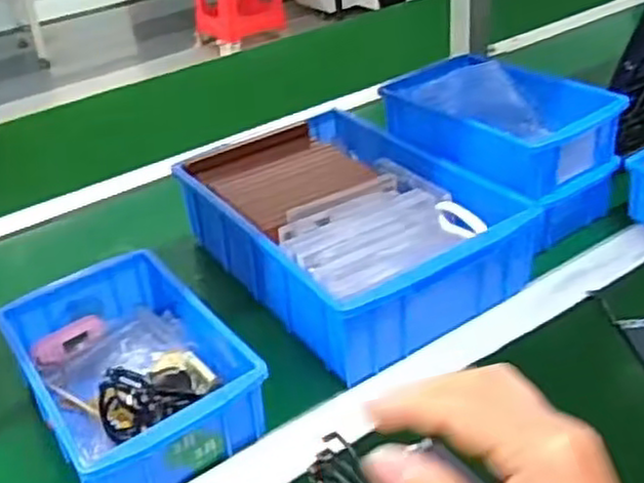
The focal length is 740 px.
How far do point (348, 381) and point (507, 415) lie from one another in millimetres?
274

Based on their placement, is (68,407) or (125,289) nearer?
(68,407)

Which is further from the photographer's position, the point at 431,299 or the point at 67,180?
the point at 67,180

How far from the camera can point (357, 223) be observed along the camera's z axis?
24.19 inches

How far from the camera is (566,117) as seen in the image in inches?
27.86

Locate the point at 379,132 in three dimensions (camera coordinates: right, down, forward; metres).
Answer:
(0.060, -0.113, 0.758)

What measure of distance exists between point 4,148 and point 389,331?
0.68 meters

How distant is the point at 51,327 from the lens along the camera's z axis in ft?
1.97

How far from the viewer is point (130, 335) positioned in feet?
1.97

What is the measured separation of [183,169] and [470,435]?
46.3 centimetres

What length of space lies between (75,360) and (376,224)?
26.9 centimetres

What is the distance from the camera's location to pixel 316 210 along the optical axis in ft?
2.01

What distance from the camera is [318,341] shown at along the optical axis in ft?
1.89

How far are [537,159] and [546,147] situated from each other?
12 millimetres

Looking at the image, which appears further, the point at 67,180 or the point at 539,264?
the point at 67,180

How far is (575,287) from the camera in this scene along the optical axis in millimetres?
641

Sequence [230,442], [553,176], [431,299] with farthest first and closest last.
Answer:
[553,176] → [431,299] → [230,442]

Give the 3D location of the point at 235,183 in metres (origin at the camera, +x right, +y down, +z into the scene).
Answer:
(-0.084, -0.057, 0.710)

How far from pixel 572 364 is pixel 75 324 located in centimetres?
40.4

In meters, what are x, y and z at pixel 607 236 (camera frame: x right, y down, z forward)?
(0.275, -0.007, 0.729)

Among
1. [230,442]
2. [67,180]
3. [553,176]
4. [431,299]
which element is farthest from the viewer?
[67,180]

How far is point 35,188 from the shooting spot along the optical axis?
0.96 metres

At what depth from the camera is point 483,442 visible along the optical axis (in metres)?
0.29
